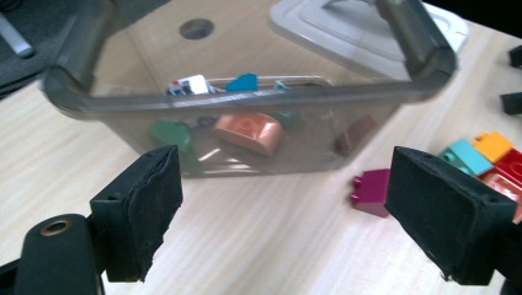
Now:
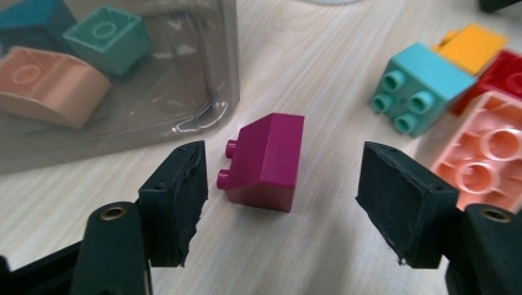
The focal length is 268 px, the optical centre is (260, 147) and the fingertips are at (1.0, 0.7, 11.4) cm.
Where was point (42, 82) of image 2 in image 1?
[256, 129]
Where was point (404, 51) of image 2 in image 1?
[455, 143]
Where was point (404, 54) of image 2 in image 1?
[455, 145]
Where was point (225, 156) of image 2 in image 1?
[351, 185]
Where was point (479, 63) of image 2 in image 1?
[495, 156]
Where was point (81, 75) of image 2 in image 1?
[275, 128]
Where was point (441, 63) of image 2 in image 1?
[474, 153]
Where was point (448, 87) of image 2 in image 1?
[477, 167]
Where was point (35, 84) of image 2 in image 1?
[252, 130]
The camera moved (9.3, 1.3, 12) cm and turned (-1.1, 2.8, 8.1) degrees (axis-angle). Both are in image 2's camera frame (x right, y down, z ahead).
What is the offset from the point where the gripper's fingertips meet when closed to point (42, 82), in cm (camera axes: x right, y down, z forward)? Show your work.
Match in image 1: (256, 129)
Lens distortion: small
Corrected for the turn = (256, 129) rotated by (1.1, -2.8, -8.1) degrees = (240, 125)
Parallax in x = 240 − 42 = 198 px
Pixels from centre = 240 − 260 = -20 px
Depth = (focal length × move right − pixels from centre × move ahead) / parallax = (268 × 9.3 − (-20) × 12) / 198 = (2492.4 − (-240)) / 198 = 2732.4 / 198 = 13.8 cm
Right of the camera ≈ -11.4 cm
Down from the camera ≈ -3.4 cm
Offset = (right, down, depth) − fingertips = (-11.4, -3.4, 13.8) − (1.0, 0.7, 11.4) = (-12.4, -4.1, 2.4) cm
Would closing now pinch that exact spot? no
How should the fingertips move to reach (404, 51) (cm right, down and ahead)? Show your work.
Match in image 1: (455, 143)
Lens distortion: small
Corrected for the turn = (455, 143) rotated by (1.1, -2.8, -8.1) degrees = (433, 112)
Parallax in y = 112 − 51 = 61 px
Pixels from centre = 112 − 147 = -35 px
Depth = (focal length × move down − pixels from centre × move ahead) / parallax = (268 × 1.3 − (-35) × 12) / 61 = (348.4 − (-420)) / 61 = 768.4 / 61 = 12.6 cm
Right of the camera = (x − centre x) × depth / focal length = (404 − 260) × 12.6 / 268 = 6.8 cm
Down from the camera = (y − centre y) × depth / focal length = (51 − 147) × 12.6 / 268 = -4.5 cm
Offset = (right, down, depth) − fingertips = (6.8, -4.5, 12.6) − (1.0, 0.7, 11.4) = (5.8, -5.2, 1.2) cm
Would closing now pinch that exact spot? no
